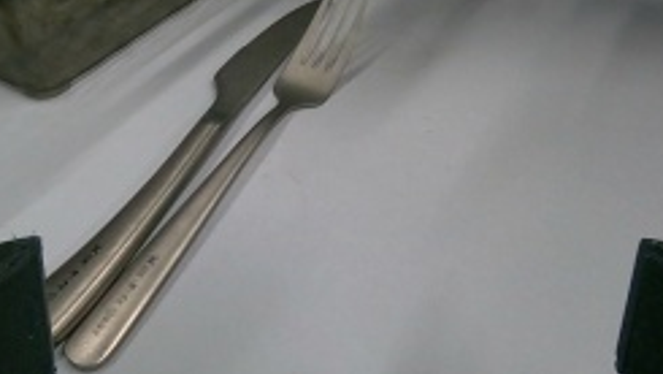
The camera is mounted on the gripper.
- How much is the distance from the fork at pixel (x=209, y=201) to the surface at (x=77, y=231) in metres? Leave out the unit.
= 0.043
- Is the fork at pixel (x=209, y=201) or the surface at (x=255, y=66) the nearer one?
= fork at pixel (x=209, y=201)
- Tell me the distance from the viewpoint to the surface at (x=77, y=231). Give it in metres. Leave out the unit.
= 0.179
- Judging from the image, how far is the surface at (x=493, y=310) from the surface at (x=161, y=193) in metres? Leave out the unit.
= 0.113
- what's the real distance the surface at (x=645, y=139) to the surface at (x=639, y=318)
Give it in metres. Leave out the unit.
= 0.207
